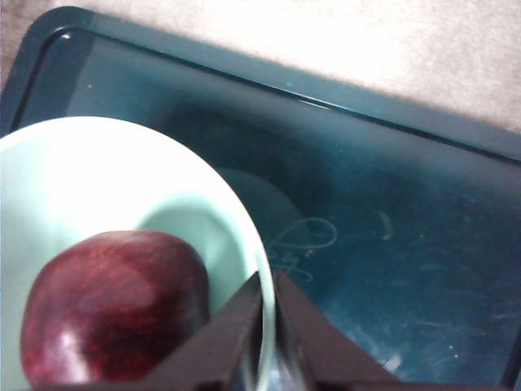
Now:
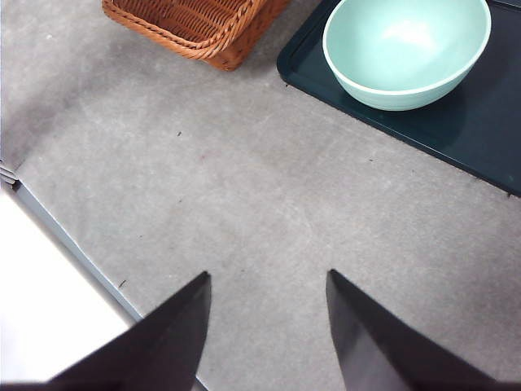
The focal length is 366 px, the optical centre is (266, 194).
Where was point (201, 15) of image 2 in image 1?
out of view
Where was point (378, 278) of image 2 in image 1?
out of view
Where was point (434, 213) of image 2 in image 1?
out of view
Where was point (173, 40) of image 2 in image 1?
out of view
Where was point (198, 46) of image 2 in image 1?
out of view
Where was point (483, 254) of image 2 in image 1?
out of view
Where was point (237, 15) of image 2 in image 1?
out of view
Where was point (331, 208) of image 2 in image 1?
out of view
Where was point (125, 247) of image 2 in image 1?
out of view
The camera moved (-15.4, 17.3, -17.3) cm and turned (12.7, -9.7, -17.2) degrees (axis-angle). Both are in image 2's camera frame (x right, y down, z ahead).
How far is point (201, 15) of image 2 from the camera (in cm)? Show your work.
Same point in image 1: out of view, so can't triangulate
Depth ≈ 42.7 cm
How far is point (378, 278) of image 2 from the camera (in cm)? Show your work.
Same point in image 1: out of view, so can't triangulate
Depth ≈ 27.7 cm
